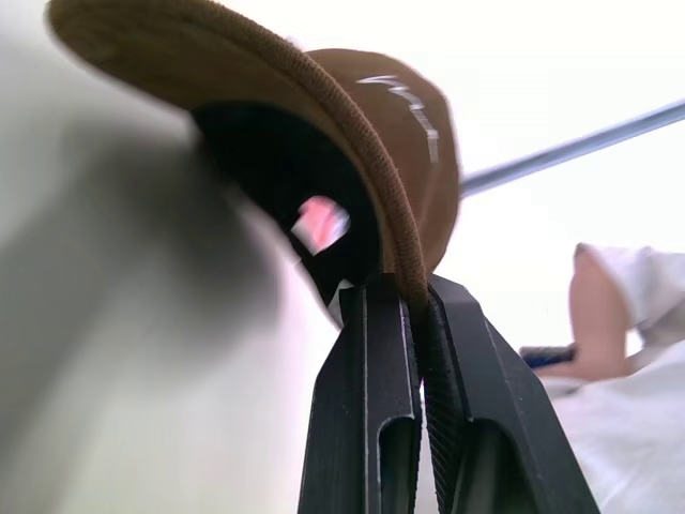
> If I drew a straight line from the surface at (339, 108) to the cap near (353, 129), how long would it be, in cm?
approximately 0.4 centimetres
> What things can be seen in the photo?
A brown cap, black gripper jaws, a grey pole, a pale surface and part of a person in white clothing are in view.
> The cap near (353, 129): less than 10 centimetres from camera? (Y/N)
Y
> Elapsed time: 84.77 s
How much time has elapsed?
The elapsed time is 84.77 s.
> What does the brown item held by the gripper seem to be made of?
Woven fabric
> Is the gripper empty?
No, it is holding something between its jaws.
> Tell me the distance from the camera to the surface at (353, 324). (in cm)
approximately 7.5 centimetres
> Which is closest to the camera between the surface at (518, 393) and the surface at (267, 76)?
the surface at (518, 393)
